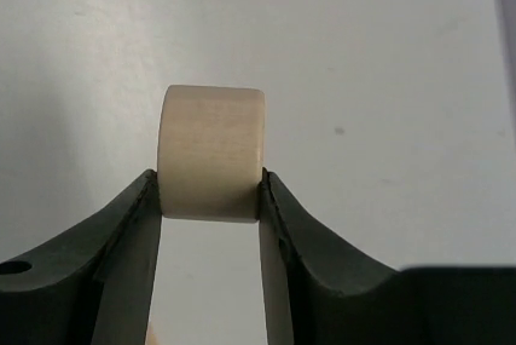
Query: 2 centimeters wide hole, the light tan round-edged wooden block at x=210, y=133 pass or not
Write 1 for yes and 0 for no.
Result: 0
